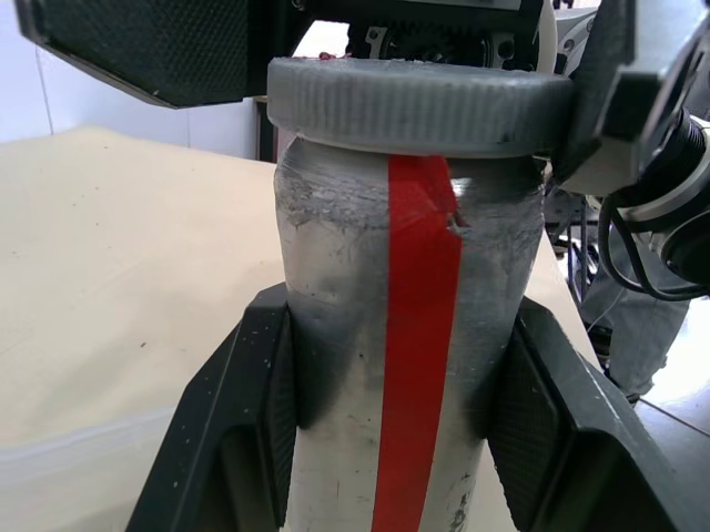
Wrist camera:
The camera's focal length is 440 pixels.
**the depth at the jar at <399, 365>? Roughly is fine. Don't use digits.**
seven centimetres

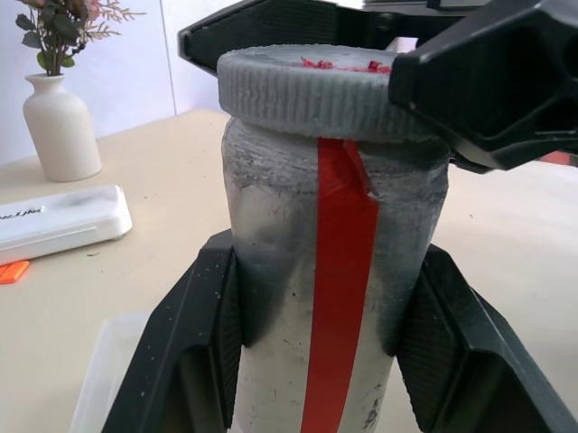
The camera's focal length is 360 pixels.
**the depth at the jar at <272, 271>? Roughly is fine. Don't use digits.**
seven centimetres

